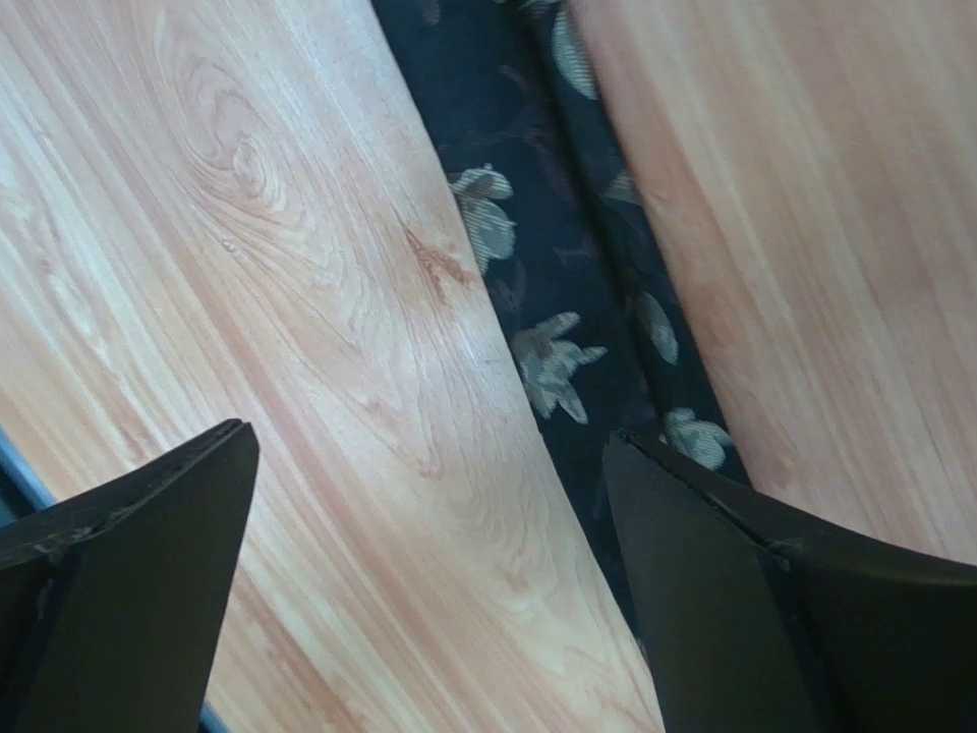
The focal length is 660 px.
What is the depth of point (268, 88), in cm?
18.3
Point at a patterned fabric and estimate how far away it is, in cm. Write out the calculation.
Location: (491, 57)
Edges: (496, 314), (657, 250)
Apparent size = √((657 − 496)² + (314 − 250)²) = 173 px
True size ≈ 4.4 cm
Distance from the camera = focal length × true size ÷ apparent size = 660 × 4.4 ÷ 173 = 16.8 cm
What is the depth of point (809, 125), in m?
0.15
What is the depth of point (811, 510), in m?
0.18
